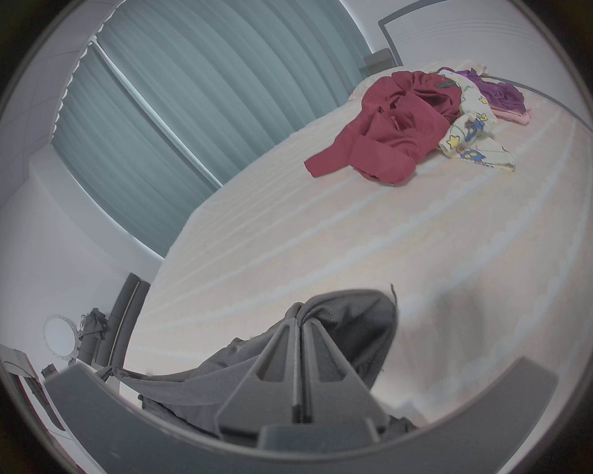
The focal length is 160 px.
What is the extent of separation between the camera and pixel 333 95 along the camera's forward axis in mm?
1021

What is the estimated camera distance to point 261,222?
1.200 feet

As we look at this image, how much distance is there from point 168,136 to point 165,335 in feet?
5.110

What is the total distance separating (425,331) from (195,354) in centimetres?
33.2

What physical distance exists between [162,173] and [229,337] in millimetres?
1780

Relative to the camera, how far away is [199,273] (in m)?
0.400

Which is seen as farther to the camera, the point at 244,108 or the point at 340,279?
the point at 244,108

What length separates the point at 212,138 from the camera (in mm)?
1136

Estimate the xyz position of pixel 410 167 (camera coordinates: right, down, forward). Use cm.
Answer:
(16.1, -9.8, 18.4)

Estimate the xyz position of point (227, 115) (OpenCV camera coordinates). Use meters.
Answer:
(-0.556, -0.983, 1.037)

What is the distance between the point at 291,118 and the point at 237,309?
1410mm

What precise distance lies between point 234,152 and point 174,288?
1.230 m

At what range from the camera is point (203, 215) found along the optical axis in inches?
33.89

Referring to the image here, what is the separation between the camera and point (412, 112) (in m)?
0.188

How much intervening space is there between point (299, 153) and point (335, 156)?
30.2 cm

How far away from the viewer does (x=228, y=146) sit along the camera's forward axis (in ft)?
3.969

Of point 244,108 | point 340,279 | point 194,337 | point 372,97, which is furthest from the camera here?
point 244,108

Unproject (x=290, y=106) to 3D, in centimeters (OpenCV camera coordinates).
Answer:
(-4.2, -104.6, 106.4)

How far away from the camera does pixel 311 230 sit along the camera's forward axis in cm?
25.2

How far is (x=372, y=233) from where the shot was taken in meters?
0.184

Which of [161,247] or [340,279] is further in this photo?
[161,247]

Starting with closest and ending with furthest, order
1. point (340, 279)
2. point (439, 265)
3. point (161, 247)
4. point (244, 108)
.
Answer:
point (439, 265) < point (340, 279) < point (244, 108) < point (161, 247)
